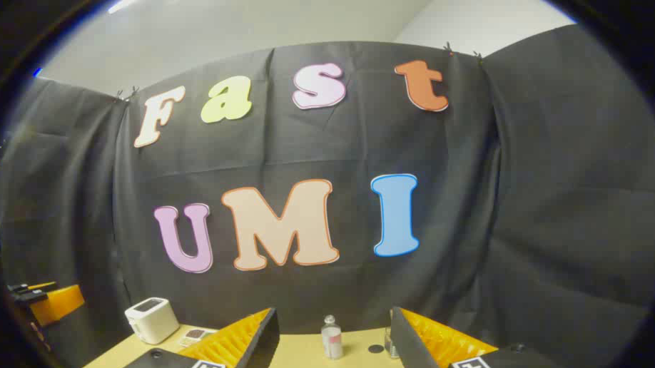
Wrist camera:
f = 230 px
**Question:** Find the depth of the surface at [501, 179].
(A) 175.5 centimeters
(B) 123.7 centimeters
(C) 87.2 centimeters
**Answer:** C

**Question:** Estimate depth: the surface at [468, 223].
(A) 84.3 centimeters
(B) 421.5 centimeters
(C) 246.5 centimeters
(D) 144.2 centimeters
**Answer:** A

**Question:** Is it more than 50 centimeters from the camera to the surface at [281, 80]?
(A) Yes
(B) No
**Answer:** A

